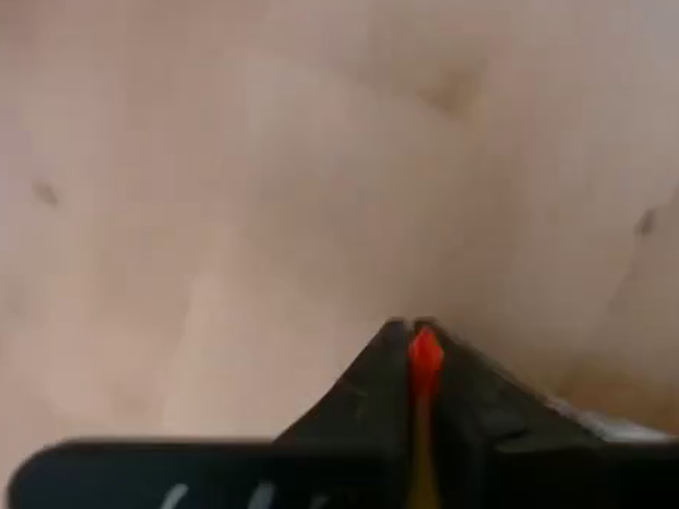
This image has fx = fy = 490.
- Which of these two is further from the camera: the spot at x=150, y=327, the spot at x=636, y=291?
= spot at x=150, y=327
- What's the camera's distance to the spot at x=135, y=26? In cm, please. Just the number.
= 10
- What's the z-distance of the spot at x=197, y=151 from the camera? In cm, please. Just the number.
= 11
- Tell me which of the spot at x=658, y=9 and the spot at x=168, y=363 sits nearer to the lens.
= spot at x=658, y=9
- From where this photo was taken, how far away is the spot at x=188, y=32? In cm, please. Just the number.
= 10
- How far does the spot at x=188, y=32 sit from the spot at x=636, y=291? In cm, please. Just the number.
= 11
- Length of the straight line joining the spot at x=658, y=9 and the spot at x=150, y=327? In cm, please. Just the number.
= 13
